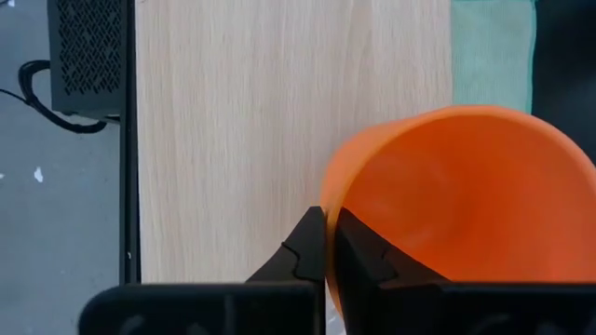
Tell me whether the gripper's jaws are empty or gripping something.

The gripper's jaws are gripping the rim of something.

Determine whether the point at (43, 29) or the point at (155, 58) is closer to the camera.

The point at (155, 58) is closer.

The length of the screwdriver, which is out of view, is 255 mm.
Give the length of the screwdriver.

The screwdriver is 255 mm long.

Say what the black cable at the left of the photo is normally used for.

It is normally used to carry power or signals to a device.

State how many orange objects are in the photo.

There is one orange object.

